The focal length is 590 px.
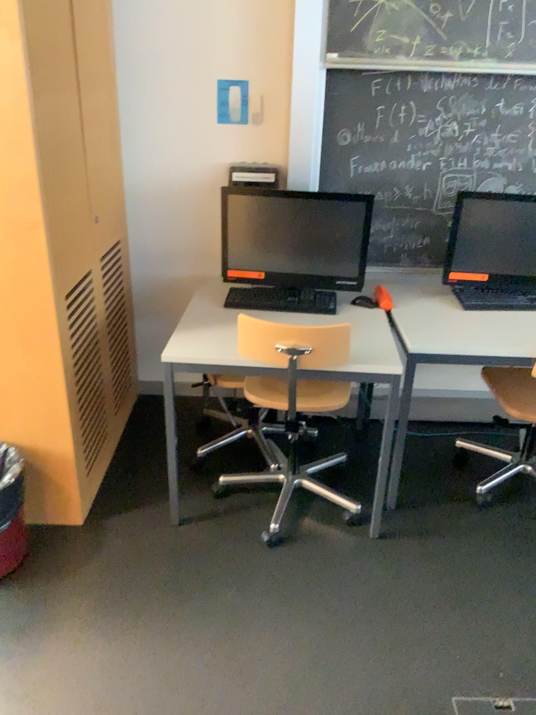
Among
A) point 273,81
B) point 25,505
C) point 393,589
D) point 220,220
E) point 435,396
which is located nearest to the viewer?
point 393,589

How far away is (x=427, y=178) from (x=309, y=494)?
1455mm

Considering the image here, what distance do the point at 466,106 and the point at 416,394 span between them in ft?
4.72

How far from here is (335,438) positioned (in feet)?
9.38

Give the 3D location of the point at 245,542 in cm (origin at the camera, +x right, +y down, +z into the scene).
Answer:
(-8, 72, 222)

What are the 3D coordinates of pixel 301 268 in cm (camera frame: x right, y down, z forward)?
(14, -33, 242)

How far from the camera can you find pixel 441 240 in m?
2.76

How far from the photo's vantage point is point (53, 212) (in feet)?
6.08

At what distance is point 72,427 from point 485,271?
176cm

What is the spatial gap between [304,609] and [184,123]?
206cm

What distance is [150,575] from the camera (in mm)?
2041

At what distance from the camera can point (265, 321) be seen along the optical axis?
196cm

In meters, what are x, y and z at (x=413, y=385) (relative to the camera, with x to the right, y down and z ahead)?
(0.79, 0.19, 3.22)

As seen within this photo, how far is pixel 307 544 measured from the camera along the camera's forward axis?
87.0 inches

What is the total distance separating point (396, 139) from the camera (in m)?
2.55

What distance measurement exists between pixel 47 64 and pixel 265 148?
3.82ft

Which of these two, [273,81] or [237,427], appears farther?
[237,427]

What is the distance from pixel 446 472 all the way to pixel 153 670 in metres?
1.50

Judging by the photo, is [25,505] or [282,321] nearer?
[282,321]

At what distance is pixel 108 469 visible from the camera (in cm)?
257

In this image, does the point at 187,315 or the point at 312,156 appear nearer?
the point at 187,315

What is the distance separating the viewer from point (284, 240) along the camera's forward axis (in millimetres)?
2381

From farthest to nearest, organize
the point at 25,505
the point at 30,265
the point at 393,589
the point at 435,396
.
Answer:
the point at 435,396 → the point at 25,505 → the point at 393,589 → the point at 30,265
